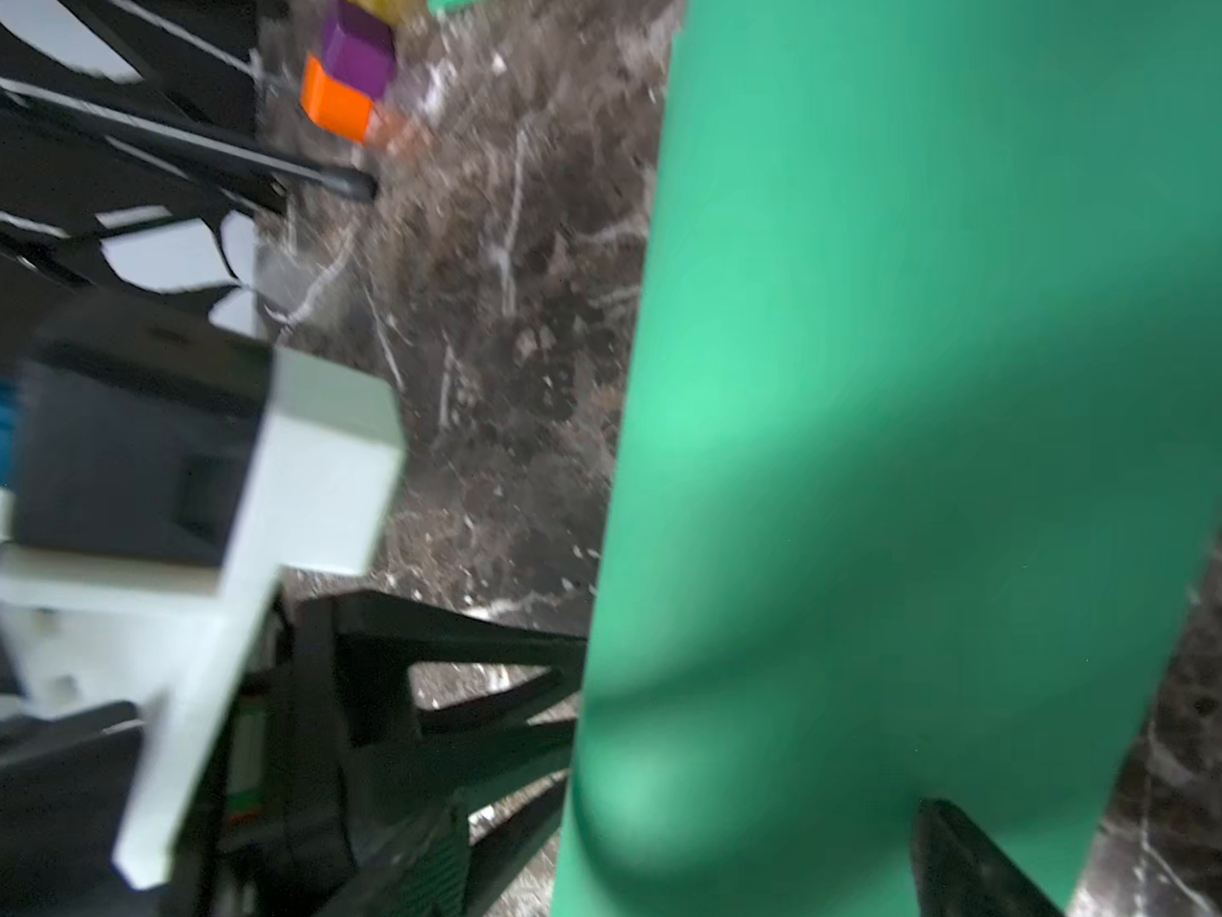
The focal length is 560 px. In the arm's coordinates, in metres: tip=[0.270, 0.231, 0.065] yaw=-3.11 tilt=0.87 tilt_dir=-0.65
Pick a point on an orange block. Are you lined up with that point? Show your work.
Orange block: pixel (336, 106)
Where the gripper would land if lowered straight down: (844, 730)
Gap right in the image ~ -0.305 m
Gap up in the image ~ 0.279 m
Image right, in the arm's axes = (cos(yaw), sin(yaw)) = (cos(-3.11), sin(-3.11)) = (-1.000, -0.032)
Image up, in the arm's axes = (-sin(yaw), cos(yaw)) = (0.032, -1.000)
Move = gap right * image right + gap up * image up = -0.305 * (-1.000, -0.032) + 0.279 * (0.032, -1.000) = (0.314, -0.269) m
New position = tip + move = (0.270, 0.231) + (0.314, -0.269) = (0.584, -0.038) m
Distance to move = sqrt(0.314**2 + (-0.269)**2) = 0.413 m
Lined up (within 0.02 m)? 0.413 >= 0.02, so no
